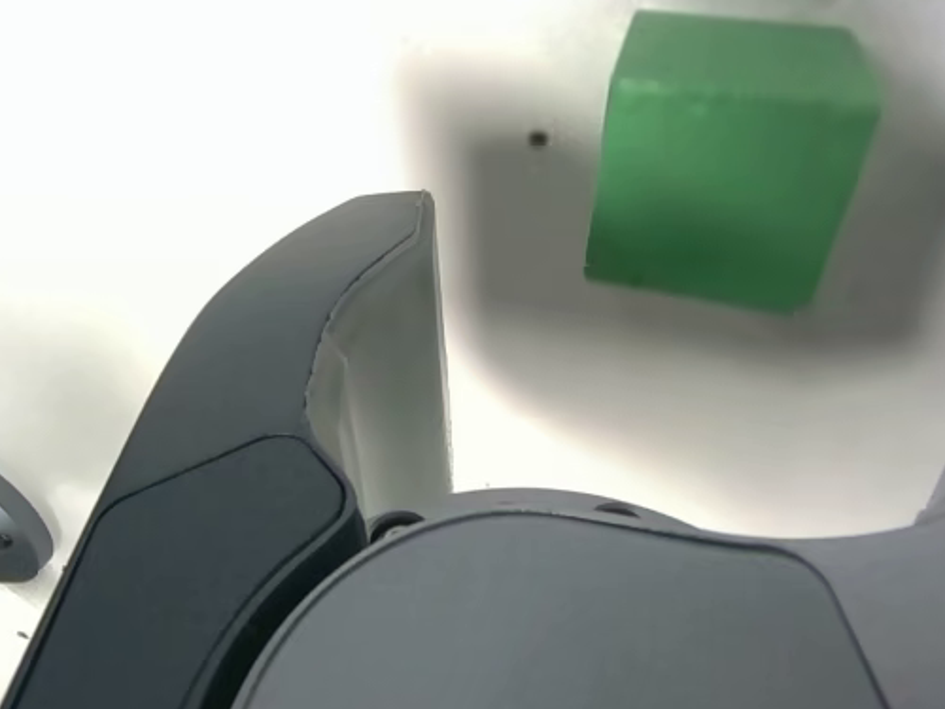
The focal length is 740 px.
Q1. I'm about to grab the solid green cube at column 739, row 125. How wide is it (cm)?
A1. roughly 4.0 cm

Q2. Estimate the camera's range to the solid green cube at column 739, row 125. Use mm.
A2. roughly 117 mm

